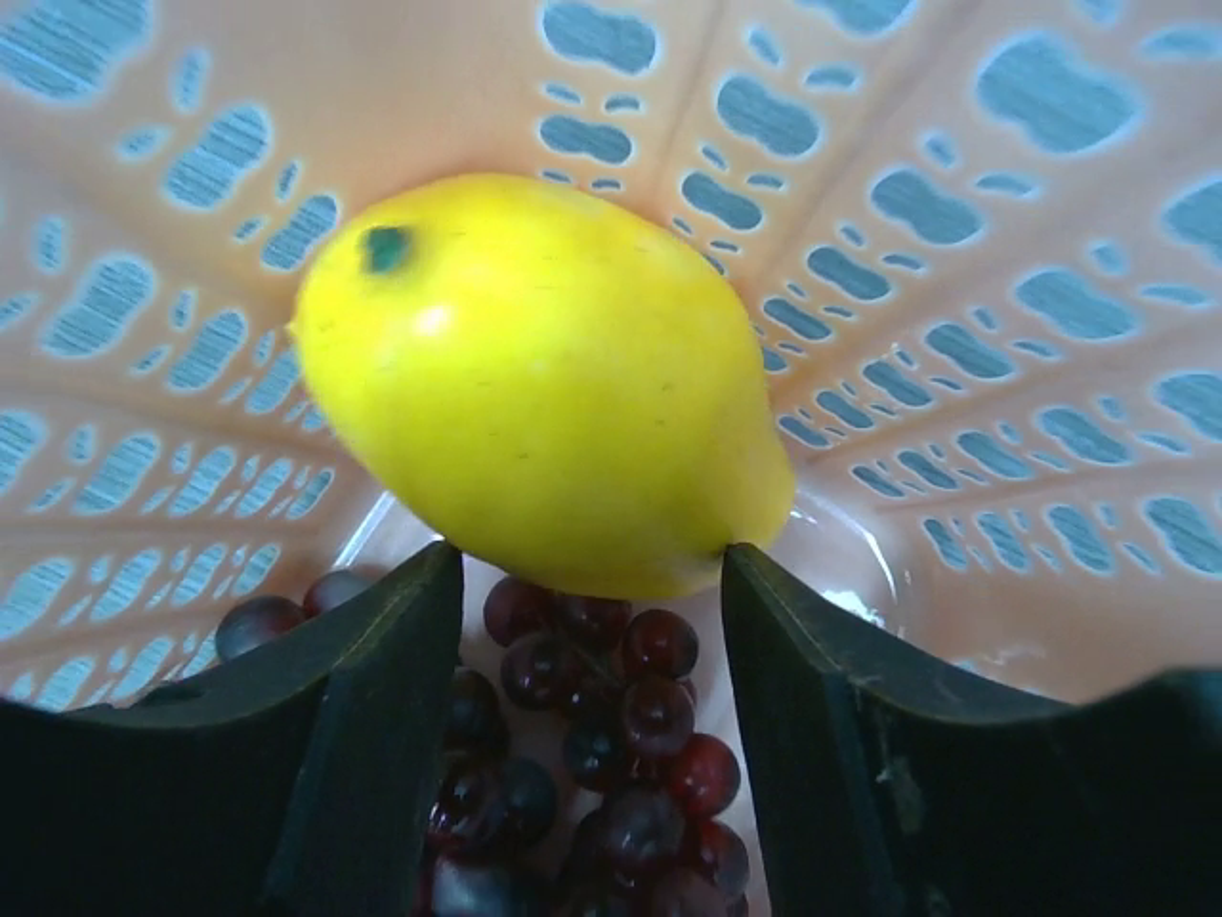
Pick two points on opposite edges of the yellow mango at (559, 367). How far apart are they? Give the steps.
True span ~ 6.1 cm
Endpoints: (467, 552), (636, 216)
Apparent span = sqrt((636 - 467)**2 + (552 - 216)**2) = 376 px
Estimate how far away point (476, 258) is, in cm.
10.2
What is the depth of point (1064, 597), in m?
0.152
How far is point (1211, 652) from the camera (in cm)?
12.2
